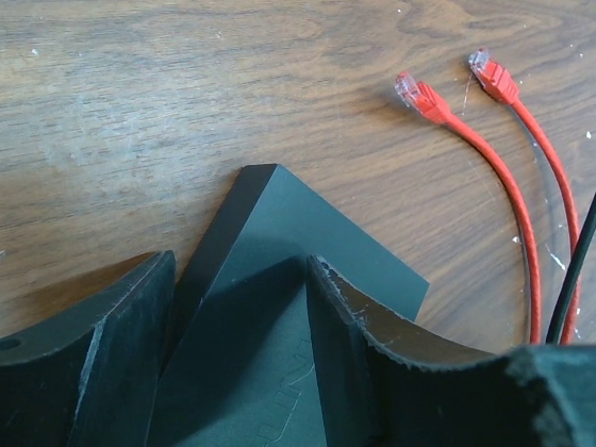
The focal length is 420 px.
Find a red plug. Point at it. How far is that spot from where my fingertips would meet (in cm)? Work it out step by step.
Where the fingertips would meet: pixel (239, 263), depth ~ 14.8 cm
Red plug: pixel (497, 82), depth ~ 24.3 cm
Forward = object depth - fingertip depth = 24.3 - 14.8 = 9.5 cm
Right of the fingertips ~ 14.7 cm
Down from the fingertips ~ -9.1 cm
Distance = sqrt(forward**2 + right**2 + down**2) = sqrt(9.5**2 + 14.7**2 + (-9.1)**2) = 19.7 cm
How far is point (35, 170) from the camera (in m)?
0.130
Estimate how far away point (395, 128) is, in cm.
21.1
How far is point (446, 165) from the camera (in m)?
0.233
